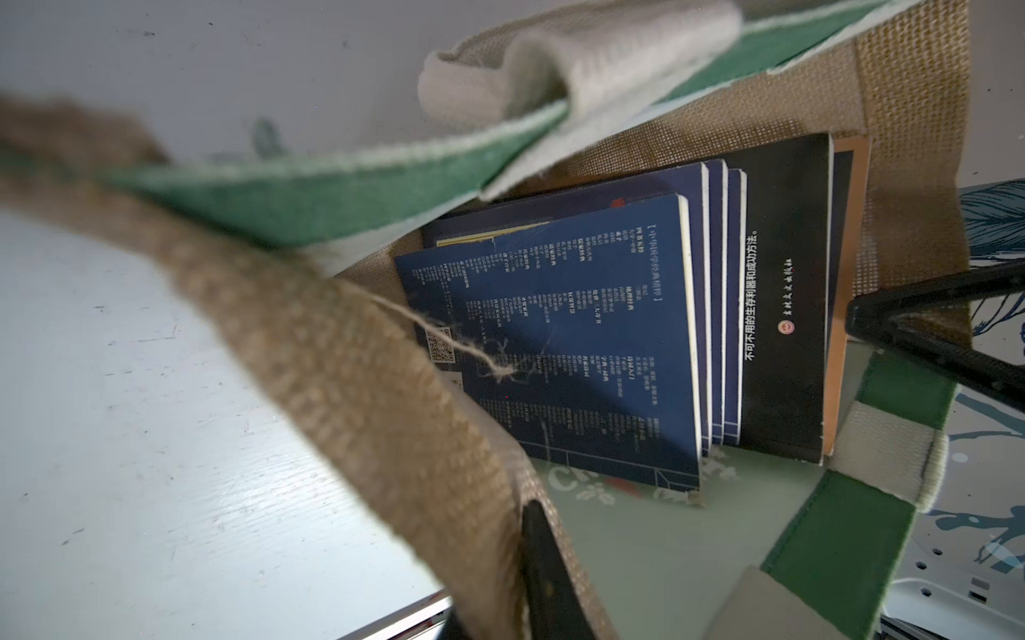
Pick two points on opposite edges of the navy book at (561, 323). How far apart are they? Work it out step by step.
Real size: about 12.2 cm
Endpoints: (539, 225), (595, 471)
Apparent size = sqrt((595 - 539)^2 + (471 - 225)^2) = 252 px
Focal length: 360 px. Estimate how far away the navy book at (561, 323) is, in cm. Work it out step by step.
Distance = focal length * real size / apparent size = 360 * 12.2 / 252 = 17.4 cm
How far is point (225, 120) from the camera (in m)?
0.216
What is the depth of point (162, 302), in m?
0.206
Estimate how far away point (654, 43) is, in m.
0.062
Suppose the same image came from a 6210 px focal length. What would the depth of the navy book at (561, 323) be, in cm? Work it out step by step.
Distance = focal length * real size / apparent size = 6210 * 12.2 / 252 = 300.6 cm
